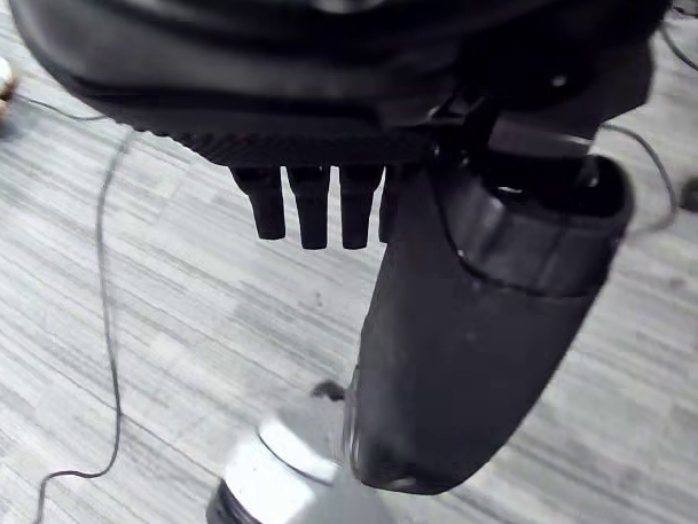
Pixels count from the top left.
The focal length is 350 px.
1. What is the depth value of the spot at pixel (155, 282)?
71.5 cm.
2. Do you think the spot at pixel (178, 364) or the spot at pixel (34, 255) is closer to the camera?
The spot at pixel (178, 364).
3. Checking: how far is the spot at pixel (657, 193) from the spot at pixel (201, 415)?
89.3 cm.
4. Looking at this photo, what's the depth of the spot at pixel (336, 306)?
63.8 cm.
